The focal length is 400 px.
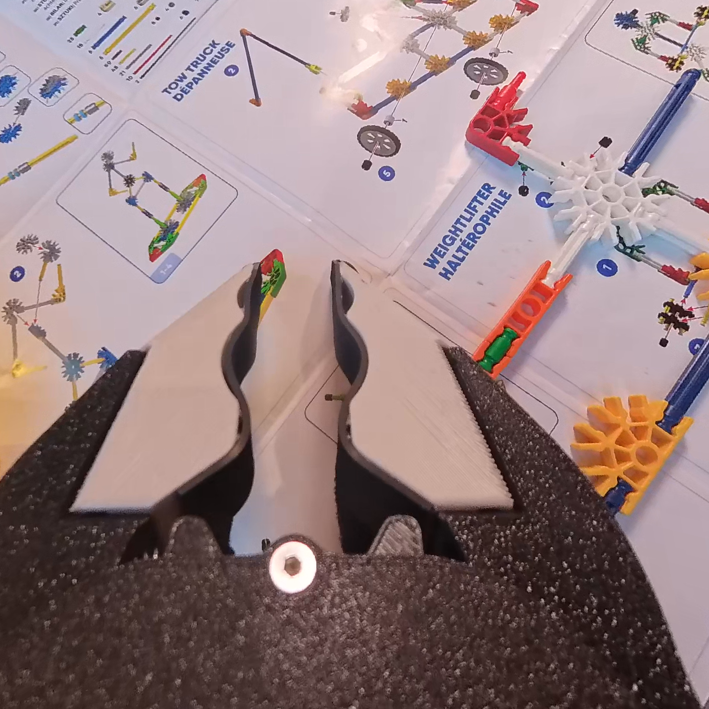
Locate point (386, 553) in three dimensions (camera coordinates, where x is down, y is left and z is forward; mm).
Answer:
(27, -4, 62)

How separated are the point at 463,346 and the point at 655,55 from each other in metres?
0.150

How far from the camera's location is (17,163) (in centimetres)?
15.7

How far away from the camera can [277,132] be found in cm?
16.3

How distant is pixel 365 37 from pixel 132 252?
0.468ft

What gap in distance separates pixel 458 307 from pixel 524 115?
84 mm

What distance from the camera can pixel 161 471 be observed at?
0.219 ft

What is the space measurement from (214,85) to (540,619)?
0.209 m

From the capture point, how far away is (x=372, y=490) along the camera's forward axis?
7.4 centimetres

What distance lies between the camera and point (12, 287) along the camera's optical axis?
0.150 meters

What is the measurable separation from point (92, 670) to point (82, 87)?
0.225m

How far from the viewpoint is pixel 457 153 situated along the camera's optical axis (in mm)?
164

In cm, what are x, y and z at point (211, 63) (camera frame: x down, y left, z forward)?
(-13.7, 6.7, 16.8)

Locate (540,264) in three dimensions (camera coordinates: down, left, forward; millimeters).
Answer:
(-36, -68, 159)

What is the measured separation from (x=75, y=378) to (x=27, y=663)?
128mm

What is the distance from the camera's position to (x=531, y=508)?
0.231 ft

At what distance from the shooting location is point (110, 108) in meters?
0.163

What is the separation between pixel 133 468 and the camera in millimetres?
67
